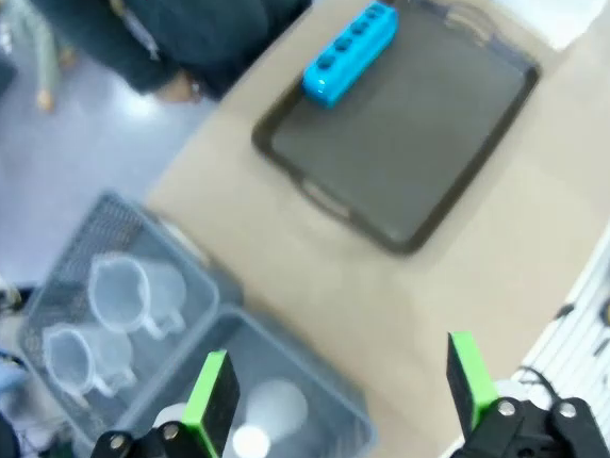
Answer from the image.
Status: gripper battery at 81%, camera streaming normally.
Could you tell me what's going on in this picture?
A blurry view from a gripper shows a tan table with a dark tray holding a blue piece with holes, beside grey bins of translucent containers, with a person standing nearby.

Is the blue four-hole rack located at x=350, y=52 nearer to the point the photo was taken from than point x=23, y=179?
yep

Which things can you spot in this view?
Dark tray, blue holder with holes, grey bins, translucent cups with handles, table, gripper fingers

Find the distance between point x=377, y=258 and the camera. Measure in centimetres.
51.5 cm

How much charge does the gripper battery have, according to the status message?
81%

What's the distance between the blue four-hole rack located at x=350, y=52 and point x=39, y=94? Measure in centimetres.
205.2 cm

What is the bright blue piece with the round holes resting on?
It is resting on the dark tray.

